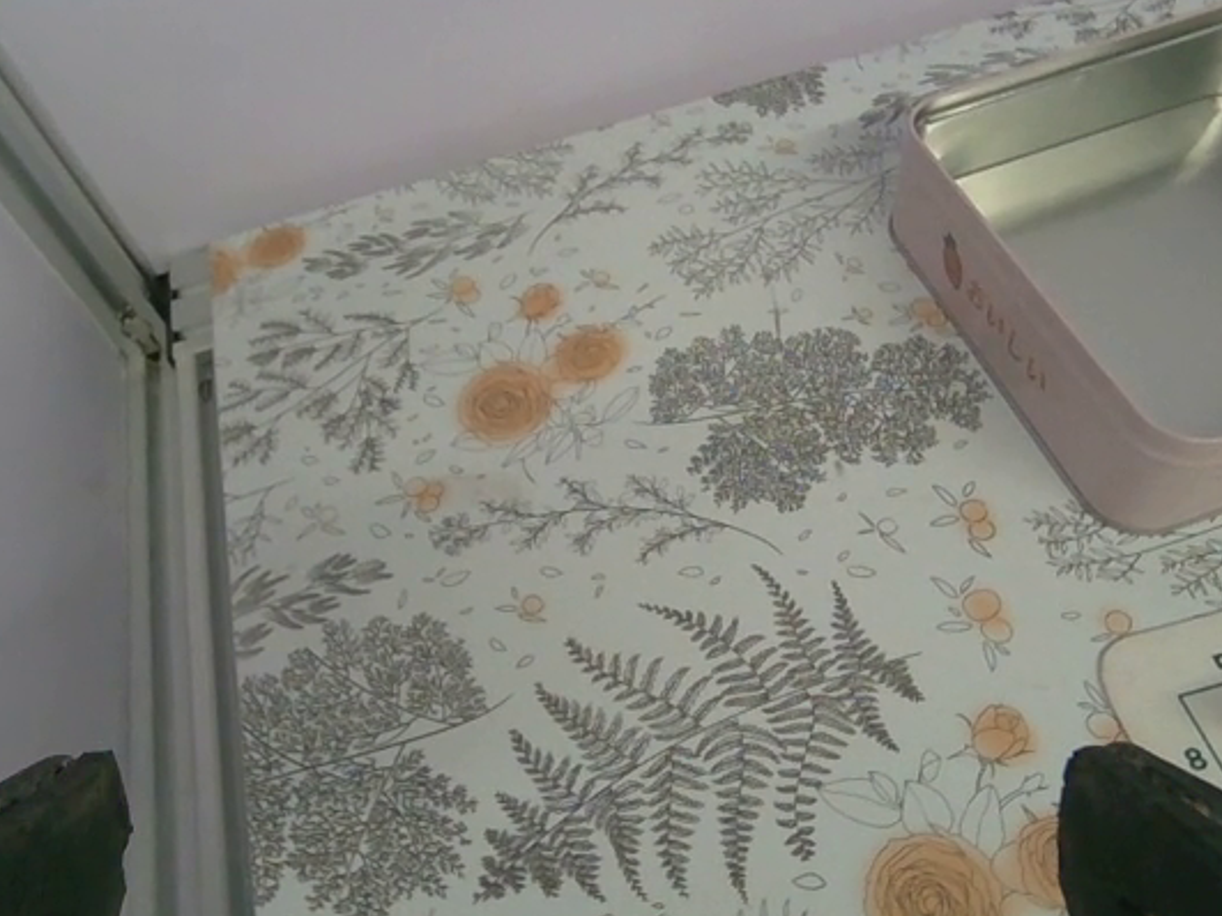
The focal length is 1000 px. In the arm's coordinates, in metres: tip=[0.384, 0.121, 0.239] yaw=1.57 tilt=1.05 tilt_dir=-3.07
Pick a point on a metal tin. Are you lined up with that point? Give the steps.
Metal tin: pixel (1218, 217)
Spot straight below the gripper: below the image
Error right in the image ≈ 0.241 m
Error up in the image ≈ 0.291 m
Image right, in the arm's axes = (cos(yaw), sin(yaw)) = (cos(1.57), sin(1.57)) = (0.001, 1.000)
Image up, in the arm's axes = (-sin(yaw), cos(yaw)) = (-1.000, 0.001)
Move = error right × image right + error up × image up = 0.241 × (0.001, 1.000) + 0.291 × (-1.000, 0.001) = (-0.291, 0.241) m
New position = tip + move = (0.384, 0.121) + (-0.291, 0.241) = (0.093, 0.362) m
Length of the move = √((-0.291)² + 0.241²) = 0.378 m
Lined up (within 0.02 m)? 0.378 ≥ 0.02, so no
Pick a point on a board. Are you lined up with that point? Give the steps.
Board: pixel (1204, 673)
Spot straight below the gripper: below the image
Error right in the image ≈ 0.167 m
Error up in the image ≈ 0.095 m
Image right, in the arm's axes = (cos(yaw), sin(yaw)) = (cos(1.57), sin(1.57)) = (0.001, 1.000)
Image up, in the arm's axes = (-sin(yaw), cos(yaw)) = (-1.000, 0.001)
Move = error right × image right + error up × image up = 0.167 × (0.001, 1.000) + 0.095 × (-1.000, 0.001) = (-0.095, 0.167) m
New position = tip + move = (0.384, 0.121) + (-0.095, 0.167) = (0.289, 0.288) m
Length of the move = √((-0.095)² + 0.167²) = 0.192 m
Lined up (within 0.02 m)? 0.192 ≥ 0.02, so no
